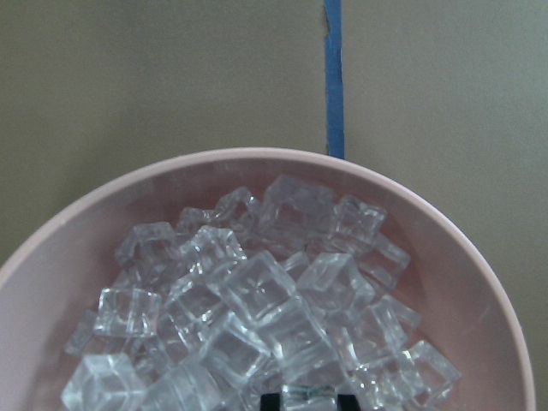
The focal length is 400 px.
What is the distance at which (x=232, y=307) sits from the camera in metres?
0.17

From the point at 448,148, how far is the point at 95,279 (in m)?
0.20

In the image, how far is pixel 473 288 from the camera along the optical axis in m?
0.15

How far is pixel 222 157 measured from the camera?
12.4cm

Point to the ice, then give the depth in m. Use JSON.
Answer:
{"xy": [258, 325], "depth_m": 0.165}

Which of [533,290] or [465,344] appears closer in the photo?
[465,344]

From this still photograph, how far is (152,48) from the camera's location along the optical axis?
0.708 feet

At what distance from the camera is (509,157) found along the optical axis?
243mm

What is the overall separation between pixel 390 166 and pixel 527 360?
0.406 feet

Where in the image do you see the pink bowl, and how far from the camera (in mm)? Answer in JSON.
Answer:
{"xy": [479, 283], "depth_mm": 142}

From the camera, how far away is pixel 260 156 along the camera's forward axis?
12.6 cm

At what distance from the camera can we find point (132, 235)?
0.17 meters

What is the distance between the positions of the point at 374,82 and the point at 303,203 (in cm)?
11.2

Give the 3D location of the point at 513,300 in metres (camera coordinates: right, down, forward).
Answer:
(0.150, 0.061, 0.248)

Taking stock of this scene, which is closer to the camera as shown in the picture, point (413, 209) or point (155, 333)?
point (413, 209)

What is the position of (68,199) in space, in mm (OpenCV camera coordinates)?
(-113, -3, 215)

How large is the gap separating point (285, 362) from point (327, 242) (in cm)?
5.3

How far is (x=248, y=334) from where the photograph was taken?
165 mm

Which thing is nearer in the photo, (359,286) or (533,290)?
(359,286)
